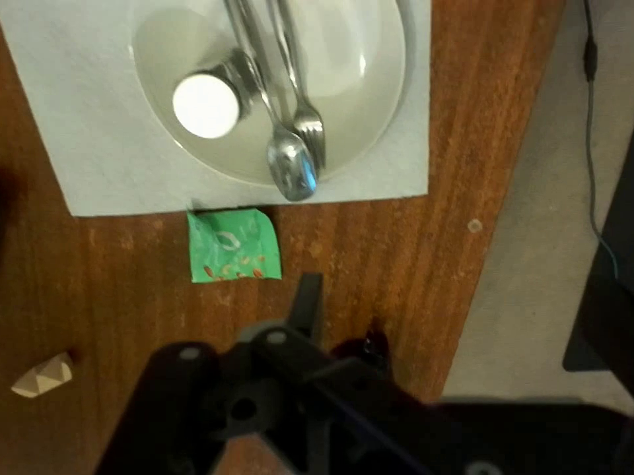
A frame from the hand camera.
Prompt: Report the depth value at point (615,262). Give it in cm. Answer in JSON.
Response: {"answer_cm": 141.8}

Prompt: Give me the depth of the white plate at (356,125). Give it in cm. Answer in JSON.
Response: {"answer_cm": 43.2}

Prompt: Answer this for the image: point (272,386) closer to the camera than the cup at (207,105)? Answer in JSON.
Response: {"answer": true}

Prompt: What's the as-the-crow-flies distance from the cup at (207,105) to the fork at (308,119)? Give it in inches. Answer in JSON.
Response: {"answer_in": 4.8}

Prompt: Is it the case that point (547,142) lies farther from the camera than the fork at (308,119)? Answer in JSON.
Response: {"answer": true}

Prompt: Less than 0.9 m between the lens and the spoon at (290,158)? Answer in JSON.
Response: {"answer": true}

